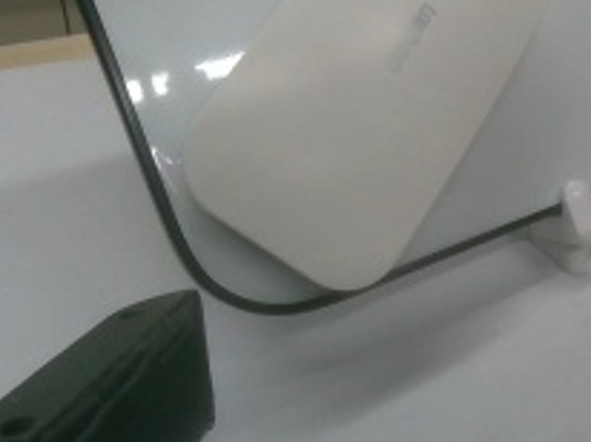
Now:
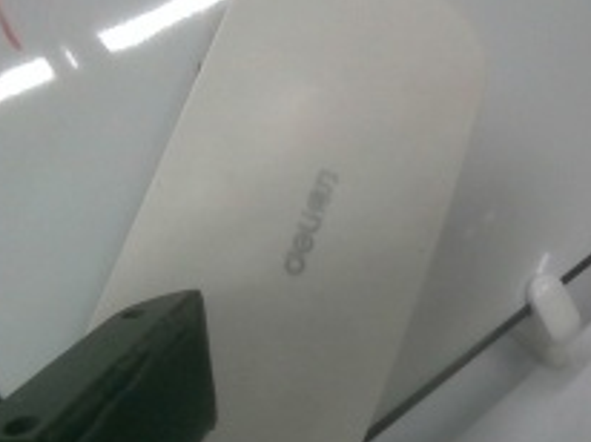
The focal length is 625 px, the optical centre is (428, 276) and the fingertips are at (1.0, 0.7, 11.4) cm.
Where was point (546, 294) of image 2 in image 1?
[577, 198]
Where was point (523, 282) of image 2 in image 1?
[558, 184]
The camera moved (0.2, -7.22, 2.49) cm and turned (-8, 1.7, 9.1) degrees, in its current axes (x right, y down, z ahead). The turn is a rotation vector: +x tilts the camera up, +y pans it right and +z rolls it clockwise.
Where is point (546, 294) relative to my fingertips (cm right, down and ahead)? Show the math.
In image 1: (577, 198)
Lens distortion: small
Corrected for the turn = (577, 198) rotated by (8, -1.7, -9.1) degrees = (540, 86)
Parallax in y = 86 - 294 = -208 px
Pixels from centre = 86 - 276 = -190 px
Depth = (focal length * move down - pixels from centre * move ahead) / parallax = (625 * (-7.22) - (-190) * 2.49) / (-208) = (-4512.5 - (-473.1)) / (-208) = -4039.4 / (-208) = 19.4 cm
Right of the camera = (x - centre x) * depth / focal length = (546 - 428) * 19.4 / 625 = 3.7 cm
Down from the camera = (y - centre y) * depth / focal length = (294 - 276) * 19.4 / 625 = 0.6 cm
From the fingertips = (right, down, depth) - fingertips = (3.7, 0.6, 19.4) - (1.0, 0.7, 11.4) = (2.7, -0.1, 8.0) cm
Between the fingers? no
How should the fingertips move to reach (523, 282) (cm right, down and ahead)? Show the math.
In image 1: (558, 184)
Lens distortion: small
Corrected for the turn = (558, 184) rotated by (8, -1.7, -9.1) degrees = (519, 75)
Parallax in y = 75 - 282 = -207 px
Pixels from centre = 75 - 276 = -201 px
Depth = (focal length * move down - pixels from centre * move ahead) / parallax = (625 * (-7.22) - (-201) * 2.49) / (-207) = (-4512.5 - (-500.49)) / (-207) = -4012.01 / (-207) = 19.4 cm
Right of the camera = (x - centre x) * depth / focal length = (523 - 428) * 19.4 / 625 = 2.9 cm
Down from the camera = (y - centre y) * depth / focal length = (282 - 276) * 19.4 / 625 = 0.2 cm
From the fingertips = (right, down, depth) - fingertips = (2.9, 0.2, 19.4) - (1.0, 0.7, 11.4) = (1.9, -0.5, 8.0) cm
Between the fingers? no
